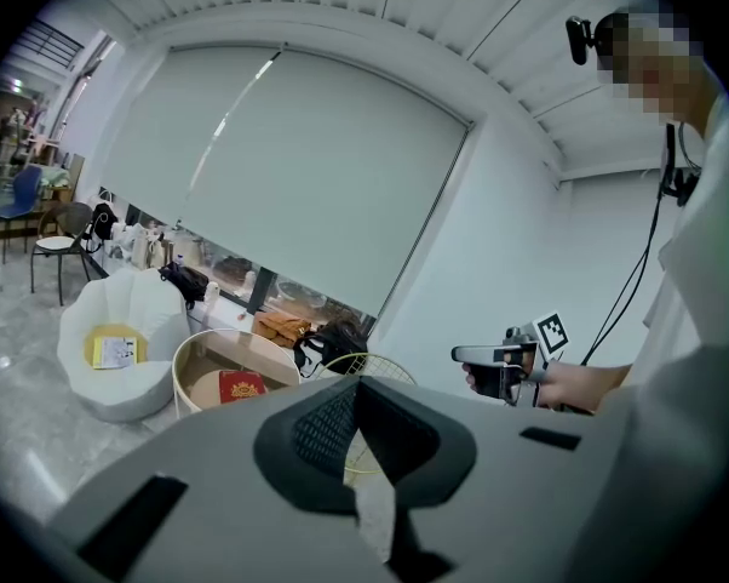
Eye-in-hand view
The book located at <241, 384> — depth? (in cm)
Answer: It's roughly 58.4 cm from the lens.
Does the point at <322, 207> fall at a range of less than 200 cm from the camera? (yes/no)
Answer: Yes.
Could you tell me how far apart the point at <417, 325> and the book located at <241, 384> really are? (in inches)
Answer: Close to 38.0 in.
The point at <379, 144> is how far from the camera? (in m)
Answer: The camera is 1.086 m from the point at <379, 144>.
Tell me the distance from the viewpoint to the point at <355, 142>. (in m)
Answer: Roughly 1.061 m.
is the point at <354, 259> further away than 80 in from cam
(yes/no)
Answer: No.
